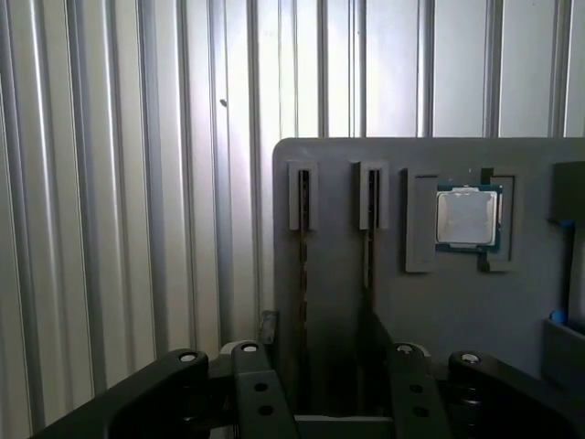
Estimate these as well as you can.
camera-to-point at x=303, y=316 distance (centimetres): 20.8
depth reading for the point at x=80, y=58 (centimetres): 20.1
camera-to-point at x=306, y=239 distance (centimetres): 20.2
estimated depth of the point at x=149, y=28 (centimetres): 20.0
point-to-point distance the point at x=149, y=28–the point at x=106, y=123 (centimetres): 5.8
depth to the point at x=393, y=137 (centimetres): 20.2
